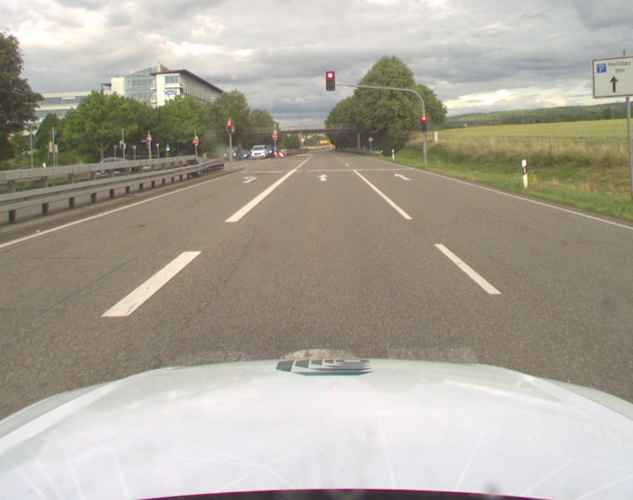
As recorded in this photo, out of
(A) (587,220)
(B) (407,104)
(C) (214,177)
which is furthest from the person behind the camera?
(B) (407,104)

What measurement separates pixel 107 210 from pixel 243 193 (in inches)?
223

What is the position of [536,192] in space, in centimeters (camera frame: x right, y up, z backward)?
(637, 166, -1646)

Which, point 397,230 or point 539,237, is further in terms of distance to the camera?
point 397,230

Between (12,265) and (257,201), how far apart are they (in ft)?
27.1

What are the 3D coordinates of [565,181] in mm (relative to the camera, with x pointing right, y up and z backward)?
(8745, 2402, -19934)

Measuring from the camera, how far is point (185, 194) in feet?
62.3

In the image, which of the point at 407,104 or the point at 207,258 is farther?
the point at 407,104

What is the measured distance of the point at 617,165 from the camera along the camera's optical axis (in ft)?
66.1

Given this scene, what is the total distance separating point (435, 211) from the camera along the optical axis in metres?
12.8

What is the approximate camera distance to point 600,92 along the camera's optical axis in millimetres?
13756

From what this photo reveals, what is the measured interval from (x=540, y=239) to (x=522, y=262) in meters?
1.85

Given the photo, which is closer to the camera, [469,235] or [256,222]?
[469,235]

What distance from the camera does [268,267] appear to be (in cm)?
734

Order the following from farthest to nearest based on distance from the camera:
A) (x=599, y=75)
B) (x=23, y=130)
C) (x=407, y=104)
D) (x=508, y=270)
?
(x=407, y=104) > (x=23, y=130) > (x=599, y=75) > (x=508, y=270)

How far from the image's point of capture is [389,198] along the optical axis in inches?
626

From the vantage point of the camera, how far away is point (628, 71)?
526 inches

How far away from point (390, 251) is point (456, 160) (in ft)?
114

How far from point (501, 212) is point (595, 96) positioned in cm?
447

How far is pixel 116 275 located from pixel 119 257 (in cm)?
106

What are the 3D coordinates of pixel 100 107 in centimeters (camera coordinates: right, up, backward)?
(-2914, 1899, -7495)

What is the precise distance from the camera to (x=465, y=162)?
126 ft

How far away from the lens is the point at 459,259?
7.63 metres
